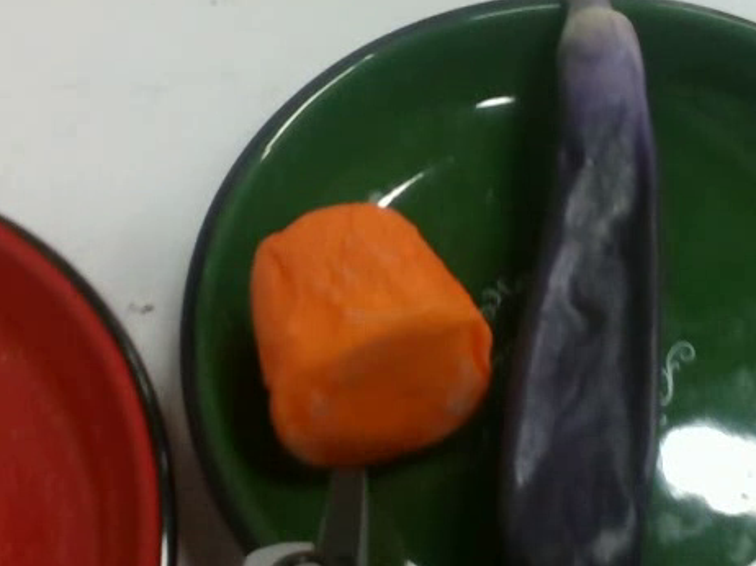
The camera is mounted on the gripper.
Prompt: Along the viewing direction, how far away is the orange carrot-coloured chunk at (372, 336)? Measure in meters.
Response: 0.225 m

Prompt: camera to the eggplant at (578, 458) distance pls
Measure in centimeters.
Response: 22.8 cm

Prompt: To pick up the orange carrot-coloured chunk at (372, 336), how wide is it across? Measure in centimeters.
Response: 5.3 cm

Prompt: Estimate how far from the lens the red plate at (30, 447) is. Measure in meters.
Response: 0.270 m

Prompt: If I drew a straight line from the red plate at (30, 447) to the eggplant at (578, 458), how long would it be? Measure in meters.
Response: 0.148 m

